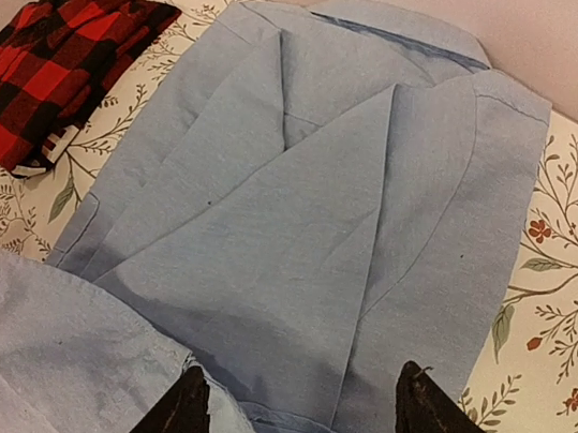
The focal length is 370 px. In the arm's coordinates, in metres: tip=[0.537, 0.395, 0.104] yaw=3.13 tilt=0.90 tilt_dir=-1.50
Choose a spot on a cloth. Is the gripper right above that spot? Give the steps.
Cloth: at (43, 74)
Spot straight below the gripper: (319, 374)
Offset right in the picture ~ -0.235 m
Offset up in the picture ~ 0.226 m
Picture right, in the arm's axes = (cos(yaw), sin(yaw)) = (cos(3.13), sin(3.13)) = (-1.000, 0.012)
Picture up, in the arm's axes = (-sin(yaw), cos(yaw)) = (-0.012, -1.000)
Move = offset right * picture right + offset up * picture up = -0.235 * (-1.000, 0.012) + 0.226 * (-0.012, -1.000) = (0.232, -0.229) m
Goal = tip + move = (0.537, 0.395) + (0.232, -0.229) = (0.769, 0.166) m
Distance to move = sqrt(0.232**2 + (-0.229)**2) = 0.326 m
Lined up (within 0.02 m)? 0.326 >= 0.02, so no
